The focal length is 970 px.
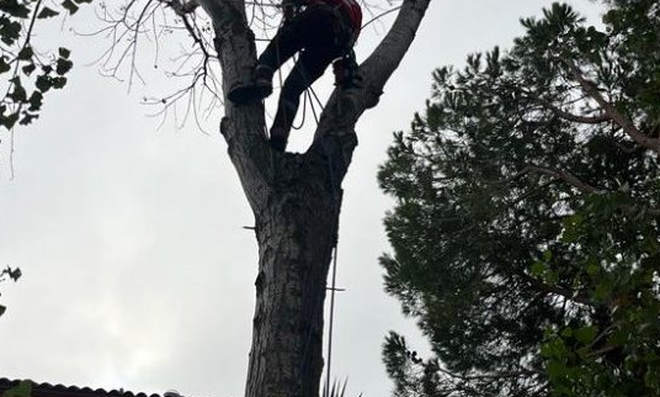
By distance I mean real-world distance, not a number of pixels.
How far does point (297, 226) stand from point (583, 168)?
708 cm

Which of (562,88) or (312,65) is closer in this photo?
(312,65)

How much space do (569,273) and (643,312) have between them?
5.07m

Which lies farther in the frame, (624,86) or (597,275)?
(624,86)

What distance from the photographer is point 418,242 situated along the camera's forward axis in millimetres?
10402

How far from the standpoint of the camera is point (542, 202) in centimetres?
1020

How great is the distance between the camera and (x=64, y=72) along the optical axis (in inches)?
156

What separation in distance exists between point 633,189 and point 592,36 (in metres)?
2.17

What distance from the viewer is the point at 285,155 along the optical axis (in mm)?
4097

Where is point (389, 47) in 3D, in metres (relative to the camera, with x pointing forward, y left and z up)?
(4.93, -0.30, 0.77)

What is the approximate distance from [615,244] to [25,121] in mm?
2912

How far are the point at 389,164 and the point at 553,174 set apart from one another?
210 centimetres

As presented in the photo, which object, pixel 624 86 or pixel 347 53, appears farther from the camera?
pixel 624 86

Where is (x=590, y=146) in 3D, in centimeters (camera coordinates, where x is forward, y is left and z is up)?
(1023, -274, 55)

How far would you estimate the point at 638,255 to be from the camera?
4.77 meters

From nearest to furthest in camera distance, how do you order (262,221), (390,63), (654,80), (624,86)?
(262,221) → (390,63) → (654,80) → (624,86)

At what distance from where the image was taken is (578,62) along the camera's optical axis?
10258 mm

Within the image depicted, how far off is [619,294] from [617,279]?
13 cm

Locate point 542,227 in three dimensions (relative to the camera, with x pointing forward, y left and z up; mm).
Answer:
(9917, -2164, -294)

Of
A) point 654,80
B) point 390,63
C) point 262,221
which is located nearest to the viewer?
point 262,221

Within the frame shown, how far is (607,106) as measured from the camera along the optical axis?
990 cm

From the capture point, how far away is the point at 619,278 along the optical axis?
155 inches

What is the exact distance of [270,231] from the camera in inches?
149
